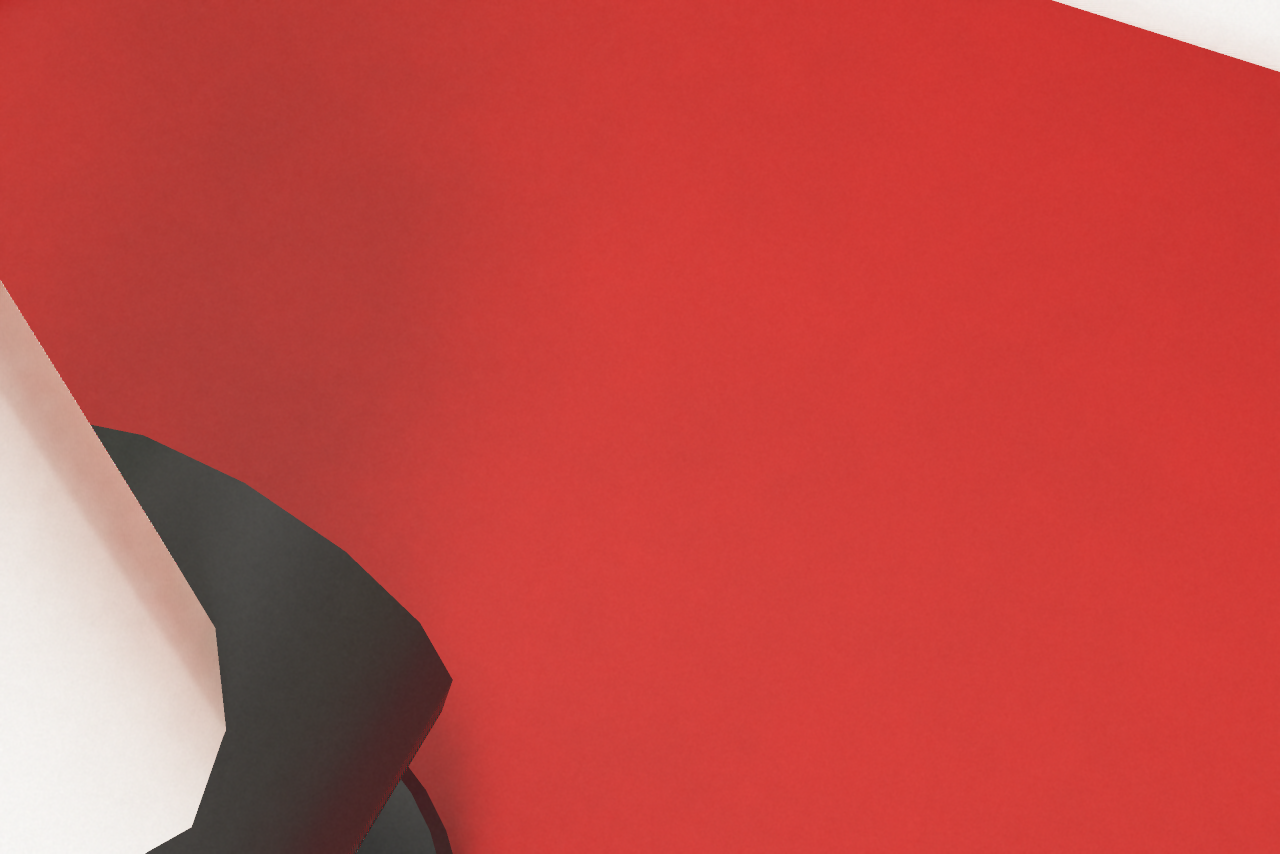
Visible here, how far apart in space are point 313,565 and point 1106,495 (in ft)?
0.942

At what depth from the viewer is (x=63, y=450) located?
322 mm

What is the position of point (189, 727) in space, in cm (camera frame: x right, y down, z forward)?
(-8.2, 5.5, 37.5)

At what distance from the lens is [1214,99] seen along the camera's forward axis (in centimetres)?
68.5

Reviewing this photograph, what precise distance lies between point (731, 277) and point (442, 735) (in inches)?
6.91

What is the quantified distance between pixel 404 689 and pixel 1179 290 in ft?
1.071

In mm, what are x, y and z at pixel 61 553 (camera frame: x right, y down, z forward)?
(-91, 20, 322)

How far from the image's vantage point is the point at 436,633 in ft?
1.924

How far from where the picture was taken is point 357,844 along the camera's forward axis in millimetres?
435

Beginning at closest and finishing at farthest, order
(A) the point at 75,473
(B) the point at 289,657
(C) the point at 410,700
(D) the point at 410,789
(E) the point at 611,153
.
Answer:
(A) the point at 75,473
(B) the point at 289,657
(C) the point at 410,700
(D) the point at 410,789
(E) the point at 611,153

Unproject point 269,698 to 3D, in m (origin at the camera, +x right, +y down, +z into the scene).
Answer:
(-0.072, 0.052, 0.396)

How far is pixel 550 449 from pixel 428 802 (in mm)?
130

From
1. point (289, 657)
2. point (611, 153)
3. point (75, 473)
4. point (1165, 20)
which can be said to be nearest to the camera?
point (1165, 20)

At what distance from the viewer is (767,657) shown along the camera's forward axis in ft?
1.911

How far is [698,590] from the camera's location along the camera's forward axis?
593 mm

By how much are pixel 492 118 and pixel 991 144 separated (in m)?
0.165

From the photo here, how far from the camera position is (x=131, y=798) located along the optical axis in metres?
0.364

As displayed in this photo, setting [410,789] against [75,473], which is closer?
[75,473]

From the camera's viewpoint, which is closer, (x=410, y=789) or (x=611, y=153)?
(x=410, y=789)

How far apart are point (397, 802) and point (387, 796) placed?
0.083 meters

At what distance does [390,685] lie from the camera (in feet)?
1.371

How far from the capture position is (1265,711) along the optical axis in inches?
22.59

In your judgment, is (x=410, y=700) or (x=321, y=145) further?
(x=321, y=145)
